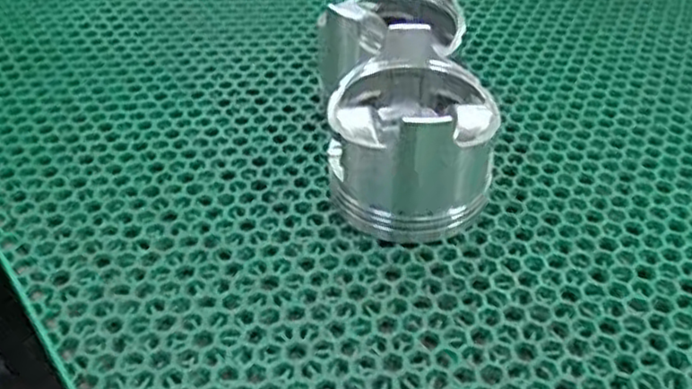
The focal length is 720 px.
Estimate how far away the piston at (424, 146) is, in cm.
38.0
